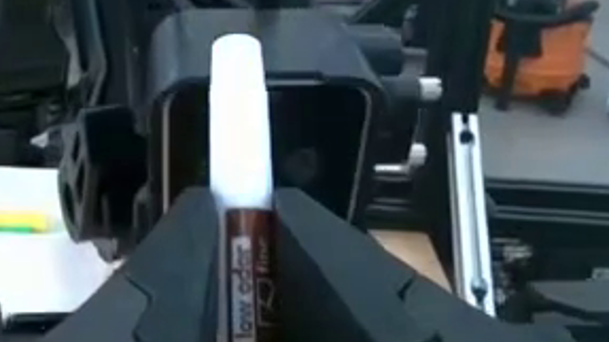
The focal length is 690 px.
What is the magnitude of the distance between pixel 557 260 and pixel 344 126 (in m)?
0.51

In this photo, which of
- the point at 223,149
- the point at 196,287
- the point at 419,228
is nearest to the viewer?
the point at 196,287

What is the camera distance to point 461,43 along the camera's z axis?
0.54 meters

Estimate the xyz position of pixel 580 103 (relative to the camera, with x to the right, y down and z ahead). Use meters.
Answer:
(1.408, -0.365, 3.838)

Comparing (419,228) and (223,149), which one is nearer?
(223,149)

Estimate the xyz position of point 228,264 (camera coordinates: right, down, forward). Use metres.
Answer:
(-0.012, 0.014, 0.103)

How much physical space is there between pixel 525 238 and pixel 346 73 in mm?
494

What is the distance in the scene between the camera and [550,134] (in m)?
3.40

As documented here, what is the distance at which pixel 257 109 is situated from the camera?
0.393 feet

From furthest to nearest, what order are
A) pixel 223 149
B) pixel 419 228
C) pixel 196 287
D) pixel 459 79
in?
pixel 419 228 > pixel 459 79 > pixel 223 149 > pixel 196 287

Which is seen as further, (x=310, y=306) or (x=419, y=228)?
(x=419, y=228)

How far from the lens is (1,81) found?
0.53 metres

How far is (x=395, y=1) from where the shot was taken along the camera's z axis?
0.54m

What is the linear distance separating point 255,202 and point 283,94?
48 millimetres

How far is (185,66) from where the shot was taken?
0.488 feet

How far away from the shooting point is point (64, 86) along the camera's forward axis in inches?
21.82

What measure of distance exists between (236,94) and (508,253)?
1.730ft

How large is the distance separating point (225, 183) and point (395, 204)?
1.689 feet

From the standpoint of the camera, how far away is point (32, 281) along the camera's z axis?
43.3cm

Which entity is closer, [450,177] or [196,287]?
[196,287]

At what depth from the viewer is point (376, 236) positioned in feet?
1.98

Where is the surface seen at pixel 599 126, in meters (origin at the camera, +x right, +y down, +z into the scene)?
(1.380, -0.224, 3.541)

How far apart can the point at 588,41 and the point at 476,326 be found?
4.36 metres
